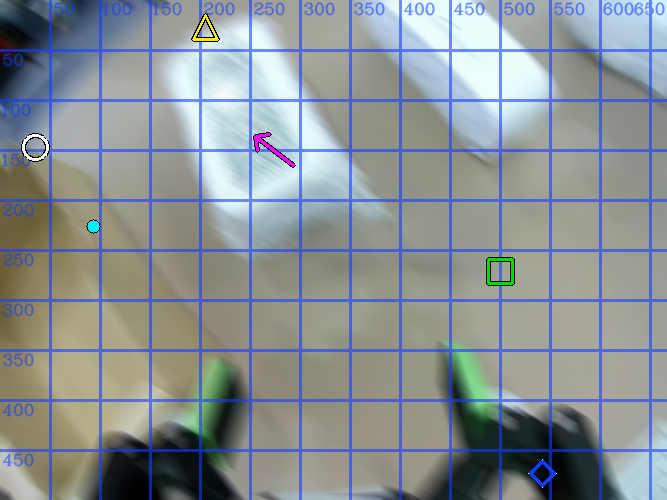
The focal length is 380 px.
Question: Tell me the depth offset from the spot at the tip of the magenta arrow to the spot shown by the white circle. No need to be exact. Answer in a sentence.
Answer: The range offset of the spot shown by the white circle beyond the spot at the tip of the magenta arrow is 11 cm.

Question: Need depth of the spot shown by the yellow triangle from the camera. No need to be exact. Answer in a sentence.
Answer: In camera coordinates, the spot shown by the yellow triangle has a depth of 29 cm.

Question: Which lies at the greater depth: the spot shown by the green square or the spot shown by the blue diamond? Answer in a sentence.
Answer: Comparing the spot shown by the green square with the spot shown by the blue diamond, the object at greater depth is the spot shown by the green square.

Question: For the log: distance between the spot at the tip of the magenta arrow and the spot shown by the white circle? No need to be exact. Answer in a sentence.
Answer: A straight line from the spot at the tip of the magenta arrow to the spot shown by the white circle would be 32 cm long.

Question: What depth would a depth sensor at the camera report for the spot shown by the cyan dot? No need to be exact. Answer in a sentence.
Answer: The estimated depth of the spot shown by the cyan dot from the camera is 24 cm.

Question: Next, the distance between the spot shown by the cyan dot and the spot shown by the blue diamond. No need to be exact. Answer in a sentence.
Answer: The spot shown by the cyan dot and the spot shown by the blue diamond are 29 cm apart.

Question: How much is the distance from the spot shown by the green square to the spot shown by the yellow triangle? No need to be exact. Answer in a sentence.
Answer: The segment joining the spot shown by the green square and the spot shown by the yellow triangle has a length of 32 cm.

